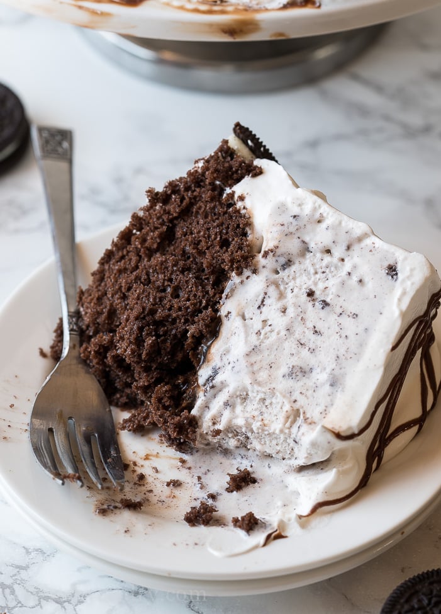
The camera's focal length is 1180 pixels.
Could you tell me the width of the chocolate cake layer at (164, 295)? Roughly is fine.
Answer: 55 millimetres.
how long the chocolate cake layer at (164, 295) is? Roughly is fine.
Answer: 129 millimetres.
